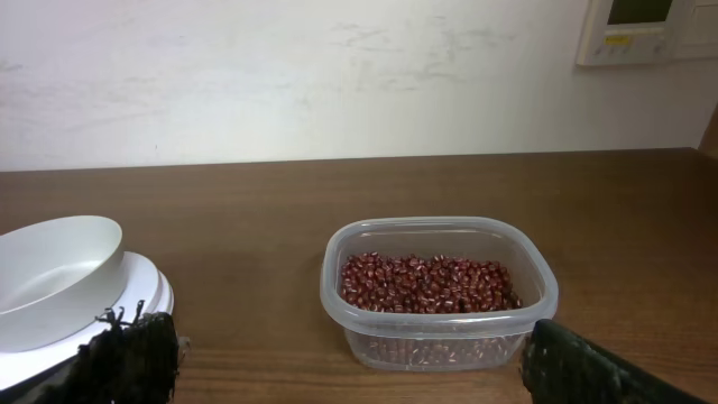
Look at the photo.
Question: What distance lies between the bowl at pixel 38,313 and the tips of the gripper? Use centimeters. Roughly is fine.
Answer: 25 cm in a straight line.

